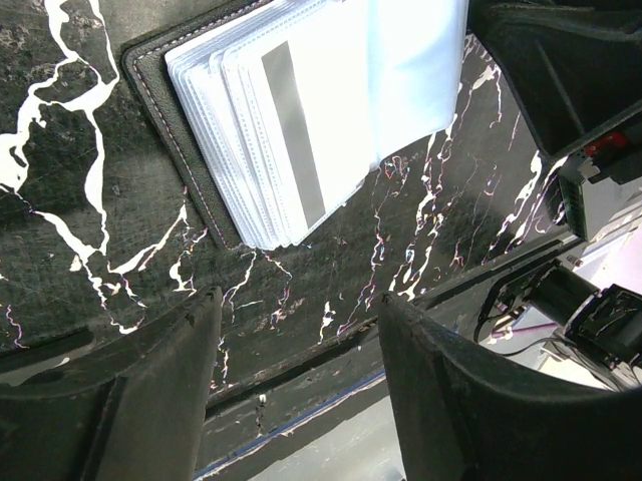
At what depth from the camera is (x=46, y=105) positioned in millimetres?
136

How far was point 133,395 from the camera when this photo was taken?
2.91 inches

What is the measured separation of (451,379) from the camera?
7.8 centimetres

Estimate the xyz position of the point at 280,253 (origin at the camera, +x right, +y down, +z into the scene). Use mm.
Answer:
(-23, 7, 244)

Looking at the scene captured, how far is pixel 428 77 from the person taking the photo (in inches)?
8.38

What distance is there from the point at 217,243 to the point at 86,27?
0.107 metres

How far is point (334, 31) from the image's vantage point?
0.527 feet

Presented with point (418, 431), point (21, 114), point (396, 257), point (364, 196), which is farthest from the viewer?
point (396, 257)

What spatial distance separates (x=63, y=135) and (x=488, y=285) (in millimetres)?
433

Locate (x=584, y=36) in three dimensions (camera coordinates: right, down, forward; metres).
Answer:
(0.105, -0.082, 0.177)

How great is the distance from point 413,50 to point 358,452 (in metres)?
0.488

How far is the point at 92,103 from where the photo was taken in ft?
0.472

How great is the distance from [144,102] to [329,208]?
3.75 inches

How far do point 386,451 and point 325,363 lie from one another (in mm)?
339

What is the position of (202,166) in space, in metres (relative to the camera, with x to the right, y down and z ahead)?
(-0.051, -0.031, 0.183)

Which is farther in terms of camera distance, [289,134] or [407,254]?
[407,254]

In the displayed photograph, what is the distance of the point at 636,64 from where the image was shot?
0.539 feet

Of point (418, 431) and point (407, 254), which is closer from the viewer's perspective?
point (418, 431)

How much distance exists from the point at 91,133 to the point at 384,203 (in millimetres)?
177

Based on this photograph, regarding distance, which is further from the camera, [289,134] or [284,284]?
[284,284]

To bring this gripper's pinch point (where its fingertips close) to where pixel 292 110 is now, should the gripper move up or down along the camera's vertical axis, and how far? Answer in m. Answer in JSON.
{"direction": "up", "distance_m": 0.068}

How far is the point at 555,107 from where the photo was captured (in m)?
0.203

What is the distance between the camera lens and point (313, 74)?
0.162 m

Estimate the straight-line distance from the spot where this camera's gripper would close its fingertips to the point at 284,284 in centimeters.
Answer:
11.5

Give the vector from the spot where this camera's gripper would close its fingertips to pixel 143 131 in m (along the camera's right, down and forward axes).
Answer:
(-0.058, -0.060, 0.011)

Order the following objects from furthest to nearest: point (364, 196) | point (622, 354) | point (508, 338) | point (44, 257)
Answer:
point (508, 338) → point (622, 354) → point (364, 196) → point (44, 257)

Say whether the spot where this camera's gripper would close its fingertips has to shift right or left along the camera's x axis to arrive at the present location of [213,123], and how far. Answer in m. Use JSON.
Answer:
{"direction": "left", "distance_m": 0.030}
